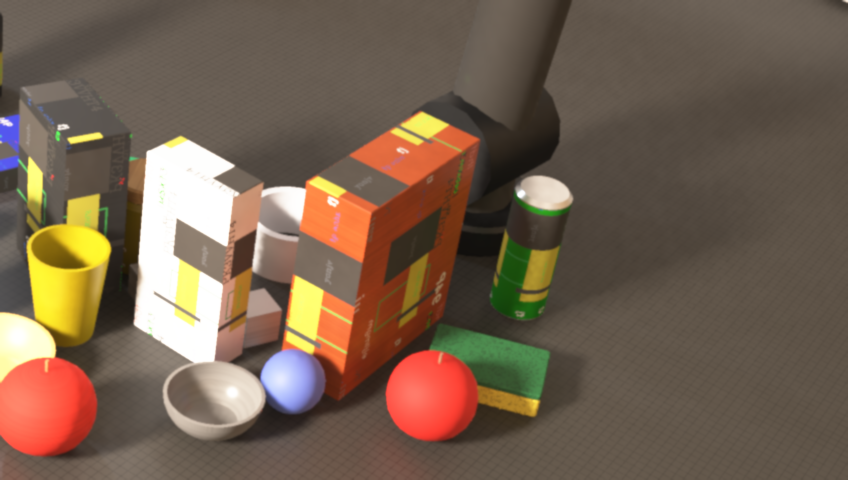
Question: So how far away from us is point x=145, y=155 in this picture? Tell me briefly.
Answer: 161 centimeters.

Question: Tell me how far into the scene the box at x=378, y=248 sits, measured from the camera. Tell me briefly.
Answer: I'd estimate 128 centimeters.

Question: Need depth of point x=301, y=354 from the camera. Tell me briefly.
Answer: Point x=301, y=354 sits about 130 centimeters away.

Question: i need the depth for the sponge at x=498, y=367
Tell me briefly.
Answer: It's roughly 138 centimeters from the lens.

Question: What's the 3D distance the box at x=378, y=248 to point x=119, y=273? Tell me briefly.
Answer: roughly 27 centimeters

Question: Roughly how far is the can at x=530, y=247 from the sponge at x=498, y=367 in the actual scene? Tell me briefly.
Answer: Roughly 12 centimeters.

Question: is point x=562, y=41 further away than 300 centimeters from cam
Answer: Nope

Question: Work out how far the can at x=530, y=247 is from the camera's viewpoint. Tell me briefly.
Answer: 143 centimeters or so.

